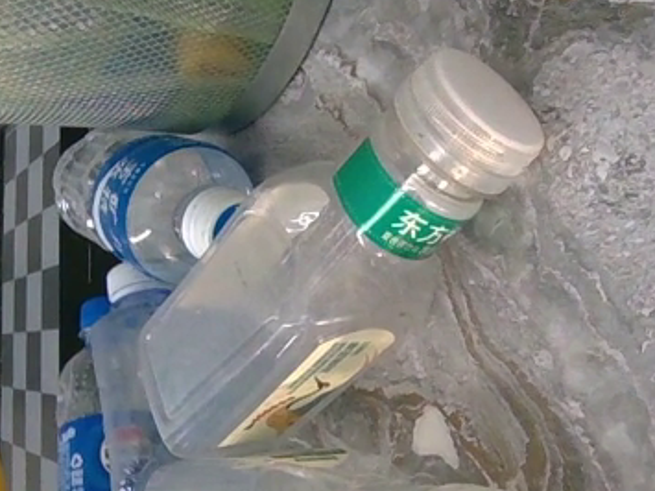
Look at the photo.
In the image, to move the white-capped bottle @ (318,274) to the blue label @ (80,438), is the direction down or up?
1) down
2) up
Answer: 1
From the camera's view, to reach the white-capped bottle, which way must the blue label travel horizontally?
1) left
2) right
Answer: 2
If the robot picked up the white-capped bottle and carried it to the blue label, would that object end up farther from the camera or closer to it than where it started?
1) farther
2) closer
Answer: 1
